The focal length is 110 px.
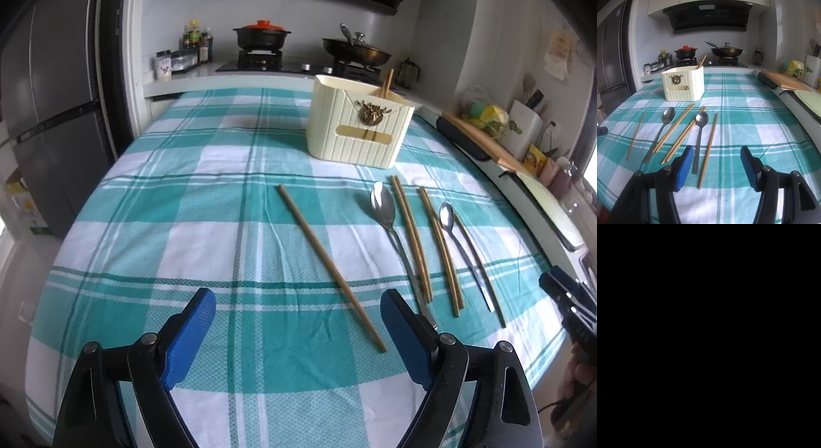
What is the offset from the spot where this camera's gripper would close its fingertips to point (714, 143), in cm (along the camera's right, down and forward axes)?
(0.3, 2.7, 10.8)

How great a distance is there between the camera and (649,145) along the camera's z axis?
231mm

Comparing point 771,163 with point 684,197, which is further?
point 771,163

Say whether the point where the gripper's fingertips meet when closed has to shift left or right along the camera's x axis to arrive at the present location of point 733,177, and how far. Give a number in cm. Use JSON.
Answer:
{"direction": "right", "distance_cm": 3.2}

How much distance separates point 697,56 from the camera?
1.244 m

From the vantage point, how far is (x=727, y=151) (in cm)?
21.3

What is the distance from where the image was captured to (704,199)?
12.7 centimetres

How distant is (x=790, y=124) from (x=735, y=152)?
21.7cm

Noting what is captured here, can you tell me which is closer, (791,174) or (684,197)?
(791,174)

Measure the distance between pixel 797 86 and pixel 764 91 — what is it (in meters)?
0.182

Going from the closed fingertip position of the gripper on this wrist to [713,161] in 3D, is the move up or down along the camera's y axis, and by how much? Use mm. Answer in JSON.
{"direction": "down", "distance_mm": 53}

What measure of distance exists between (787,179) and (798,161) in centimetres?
18.0

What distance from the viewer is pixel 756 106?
364 mm

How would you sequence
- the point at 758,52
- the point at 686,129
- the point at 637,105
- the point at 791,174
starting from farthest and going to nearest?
the point at 758,52 > the point at 637,105 > the point at 686,129 > the point at 791,174

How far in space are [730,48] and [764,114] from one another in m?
0.770

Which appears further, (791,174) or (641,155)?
(641,155)

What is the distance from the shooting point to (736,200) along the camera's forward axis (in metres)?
0.121

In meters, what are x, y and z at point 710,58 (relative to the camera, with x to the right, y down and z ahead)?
(0.007, -0.692, 1.240)

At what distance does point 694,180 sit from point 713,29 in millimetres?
1384

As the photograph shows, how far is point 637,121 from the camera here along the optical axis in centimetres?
32.4

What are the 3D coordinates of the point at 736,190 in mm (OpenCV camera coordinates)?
(45, 131, 137)

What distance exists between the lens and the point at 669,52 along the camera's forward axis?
1174mm

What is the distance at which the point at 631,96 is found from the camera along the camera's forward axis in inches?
22.03

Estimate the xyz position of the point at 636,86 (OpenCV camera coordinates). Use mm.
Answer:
(-699, -251, 823)

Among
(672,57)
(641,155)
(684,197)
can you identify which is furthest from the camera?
(672,57)

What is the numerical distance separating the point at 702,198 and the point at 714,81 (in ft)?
2.012

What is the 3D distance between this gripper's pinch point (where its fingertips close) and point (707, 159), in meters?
0.087
